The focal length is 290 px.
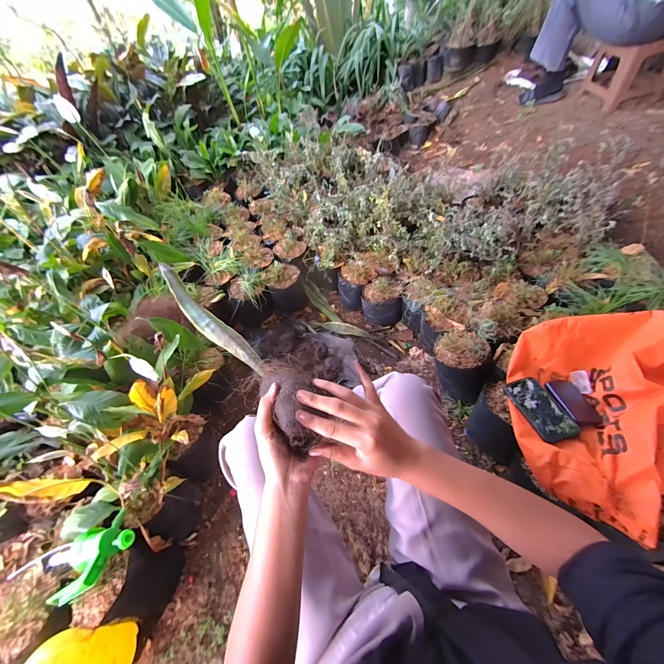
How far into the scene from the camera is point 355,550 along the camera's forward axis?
0.678 metres

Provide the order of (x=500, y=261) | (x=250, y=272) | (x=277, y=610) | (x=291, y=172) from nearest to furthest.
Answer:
(x=277, y=610)
(x=500, y=261)
(x=250, y=272)
(x=291, y=172)

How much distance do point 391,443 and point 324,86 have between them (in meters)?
2.173

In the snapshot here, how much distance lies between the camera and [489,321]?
834 millimetres

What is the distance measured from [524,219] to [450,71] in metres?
1.660

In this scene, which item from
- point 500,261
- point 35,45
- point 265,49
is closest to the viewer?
point 500,261

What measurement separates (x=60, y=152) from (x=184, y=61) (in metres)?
0.866

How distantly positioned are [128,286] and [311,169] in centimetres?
98.9

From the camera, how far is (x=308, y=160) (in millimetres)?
1451

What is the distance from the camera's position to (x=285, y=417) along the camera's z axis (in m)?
0.316

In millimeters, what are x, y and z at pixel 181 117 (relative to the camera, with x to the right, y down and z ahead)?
(-787, -1122, 1518)

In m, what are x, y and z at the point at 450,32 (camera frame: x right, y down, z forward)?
(0.767, -1.938, 1.876)

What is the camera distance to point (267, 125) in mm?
1608

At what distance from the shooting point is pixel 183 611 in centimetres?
68.1

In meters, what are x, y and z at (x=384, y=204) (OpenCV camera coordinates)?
(0.202, -0.492, 1.122)

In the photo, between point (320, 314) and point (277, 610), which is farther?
point (320, 314)

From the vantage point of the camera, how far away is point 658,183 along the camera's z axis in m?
1.154

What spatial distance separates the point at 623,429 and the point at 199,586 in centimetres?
98.9

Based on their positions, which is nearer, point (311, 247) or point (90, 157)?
point (311, 247)

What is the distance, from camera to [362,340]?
3.745 feet

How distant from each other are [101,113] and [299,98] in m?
1.025

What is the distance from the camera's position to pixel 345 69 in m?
1.861
